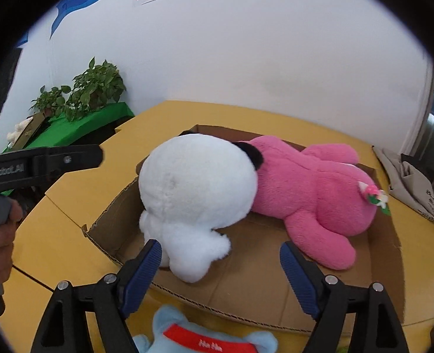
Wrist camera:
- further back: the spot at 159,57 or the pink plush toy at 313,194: spot at 159,57
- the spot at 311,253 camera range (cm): 24
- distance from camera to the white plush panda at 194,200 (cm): 19
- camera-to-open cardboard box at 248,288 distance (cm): 21
